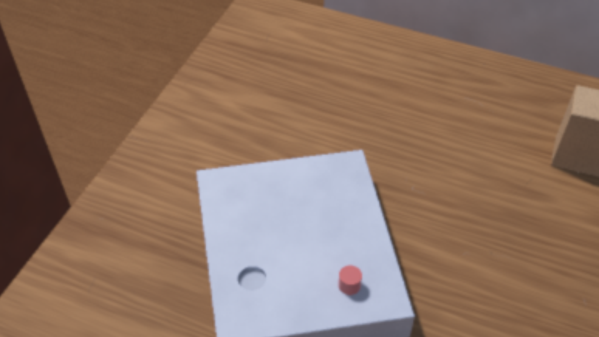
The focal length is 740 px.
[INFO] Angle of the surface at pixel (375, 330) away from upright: 1 degree
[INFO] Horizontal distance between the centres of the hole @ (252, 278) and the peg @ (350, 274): 61 millimeters
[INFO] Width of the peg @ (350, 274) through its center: 14 millimeters
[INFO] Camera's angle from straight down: 43 degrees
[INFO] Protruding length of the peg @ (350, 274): 12 millimeters
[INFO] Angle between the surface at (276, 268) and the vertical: 90 degrees
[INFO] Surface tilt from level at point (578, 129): 90 degrees
